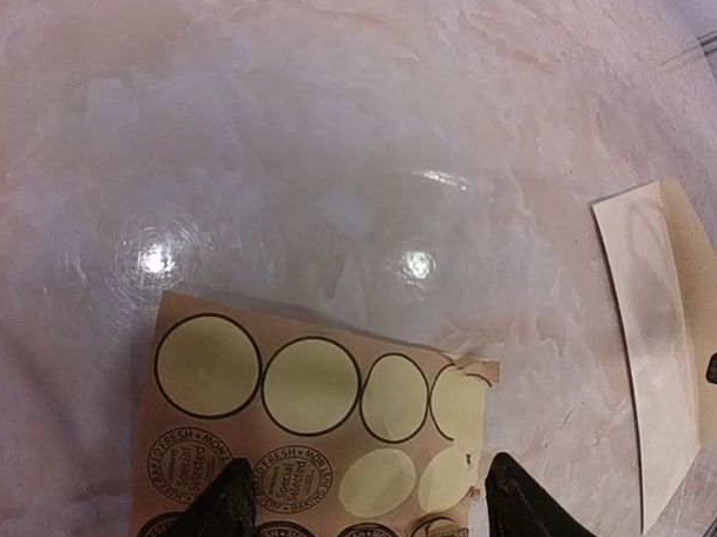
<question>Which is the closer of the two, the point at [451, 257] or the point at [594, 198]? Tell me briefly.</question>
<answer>The point at [451, 257] is the nearer one.</answer>
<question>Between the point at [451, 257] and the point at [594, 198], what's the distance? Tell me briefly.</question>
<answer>approx 11.1 cm</answer>
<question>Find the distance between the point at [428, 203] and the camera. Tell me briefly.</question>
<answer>Roughly 14.5 cm from the viewpoint.</answer>
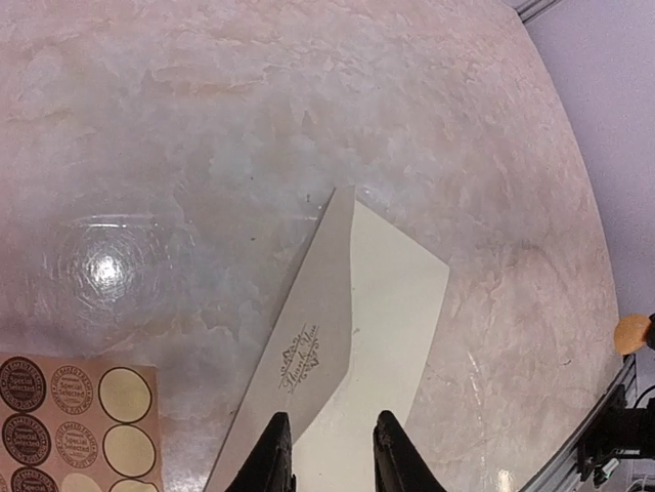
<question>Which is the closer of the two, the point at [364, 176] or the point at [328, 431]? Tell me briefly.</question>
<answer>The point at [328, 431] is the nearer one.</answer>
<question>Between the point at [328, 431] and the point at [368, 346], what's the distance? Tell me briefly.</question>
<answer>approx 5.8 cm</answer>
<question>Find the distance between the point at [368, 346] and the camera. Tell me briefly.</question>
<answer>Roughly 21.9 cm from the viewpoint.</answer>
